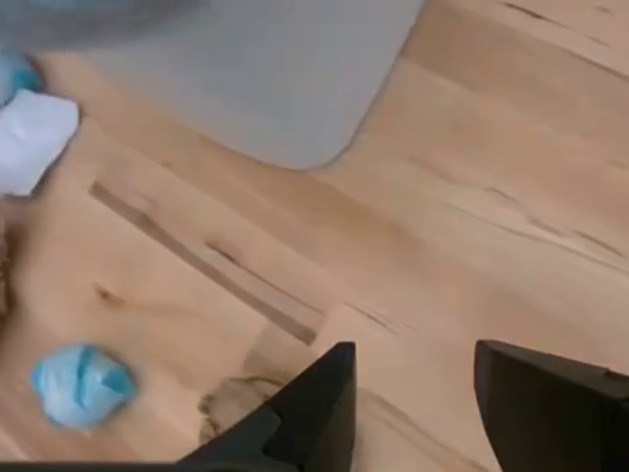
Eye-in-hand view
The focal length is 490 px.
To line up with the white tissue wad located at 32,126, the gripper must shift left.
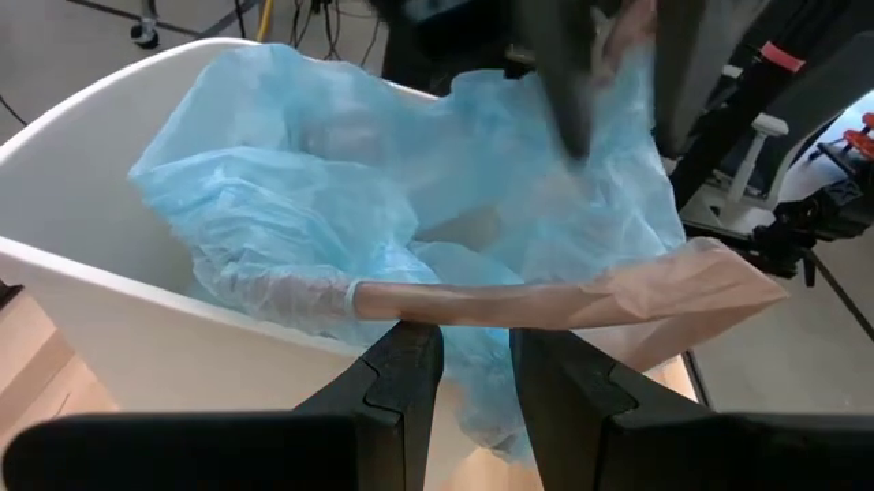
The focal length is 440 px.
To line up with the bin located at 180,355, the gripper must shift left.
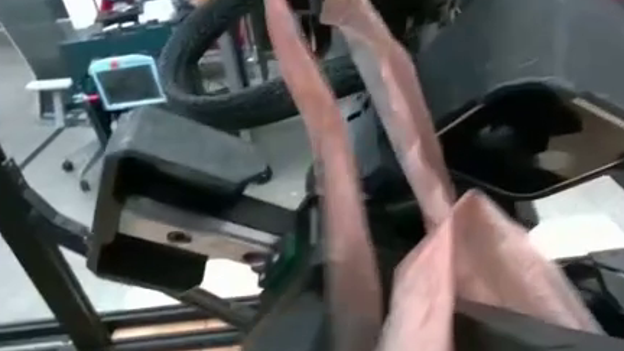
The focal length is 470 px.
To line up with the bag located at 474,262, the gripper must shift right.
